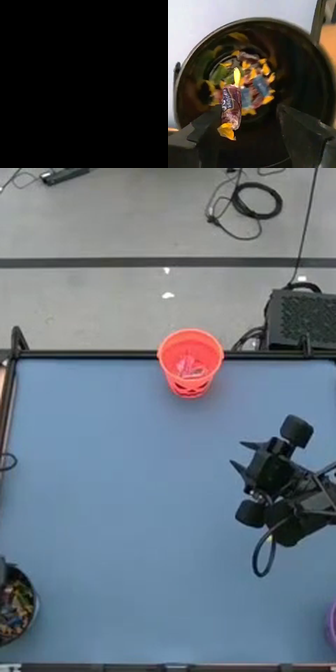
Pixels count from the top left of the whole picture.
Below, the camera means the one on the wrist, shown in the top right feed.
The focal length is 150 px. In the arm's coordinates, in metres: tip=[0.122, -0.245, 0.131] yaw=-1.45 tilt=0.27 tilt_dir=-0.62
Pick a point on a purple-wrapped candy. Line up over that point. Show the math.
Purple-wrapped candy: pixel (230, 108)
Spot straight below the gripper: (227, 86)
Gap right in the picture ~ -0.015 m
Gap up in the picture ~ 0.005 m, ignoring height (the point only appears below the landing spot because of the viewpoint)
Picture right, in the arm's axes = (cos(yaw), sin(yaw)) = (cos(-1.45), sin(-1.45)) = (0.121, -0.993)
Picture up, in the arm's axes = (-sin(yaw), cos(yaw)) = (0.993, 0.121)
Move = gap right * picture right + gap up * picture up = -0.015 * (0.121, -0.993) + 0.005 * (0.993, 0.121) = (0.003, 0.015) m
Goal = tip + move = (0.122, -0.245) + (0.003, 0.015) = (0.125, -0.230) m
Length of the move = sqrt(0.003**2 + 0.015**2) = 0.015 m
Already lined up (within 0.02 m)? 0.015 < 0.02, so yes
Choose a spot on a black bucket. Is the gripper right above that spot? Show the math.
Black bucket: pixel (308, 84)
Spot straight below the gripper: (227, 86)
Gap right in the picture ~ 0.087 m
Gap up in the picture ~ 0.010 m
Picture right, in the arm's axes = (cos(yaw), sin(yaw)) = (cos(-1.45), sin(-1.45)) = (0.121, -0.993)
Picture up, in the arm's axes = (-sin(yaw), cos(yaw)) = (0.993, 0.121)
Move = gap right * picture right + gap up * picture up = 0.087 * (0.121, -0.993) + 0.010 * (0.993, 0.121) = (0.020, -0.085) m
Goal = tip + move = (0.122, -0.245) + (0.020, -0.085) = (0.142, -0.330) m
Length of the move = sqrt(0.020**2 + (-0.085)**2) = 0.087 m
Lined up (within 0.02 m)? 0.087 >= 0.02, so no
